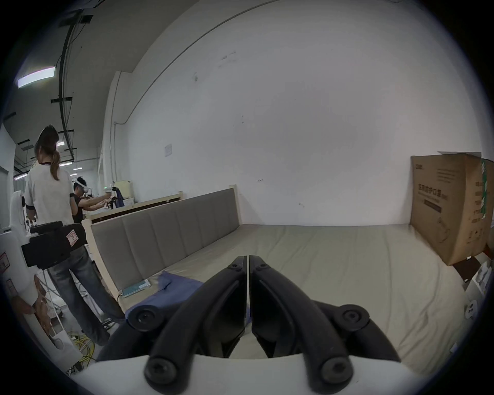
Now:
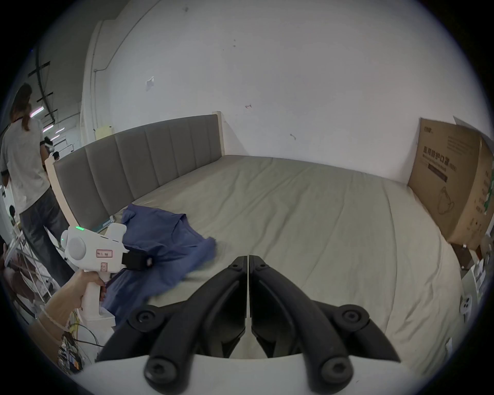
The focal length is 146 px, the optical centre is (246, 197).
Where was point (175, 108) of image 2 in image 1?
[193, 177]
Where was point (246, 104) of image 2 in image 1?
[259, 178]
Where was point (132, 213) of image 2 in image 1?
[168, 280]
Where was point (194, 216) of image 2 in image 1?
hidden
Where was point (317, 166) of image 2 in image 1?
[325, 230]
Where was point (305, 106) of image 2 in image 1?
[309, 177]
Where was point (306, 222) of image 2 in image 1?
[315, 286]
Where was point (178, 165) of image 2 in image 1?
[203, 237]
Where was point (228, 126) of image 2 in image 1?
[243, 198]
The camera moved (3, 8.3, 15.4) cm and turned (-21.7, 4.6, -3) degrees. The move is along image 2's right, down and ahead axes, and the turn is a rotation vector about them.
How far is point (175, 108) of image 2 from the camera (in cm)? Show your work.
Same point in image 1: (193, 177)
Lens distortion: too large to triangulate
Depth ~ 123.3 cm
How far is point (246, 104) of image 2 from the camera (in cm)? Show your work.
Same point in image 1: (259, 178)
Lens distortion: too large to triangulate
Depth ~ 94.0 cm
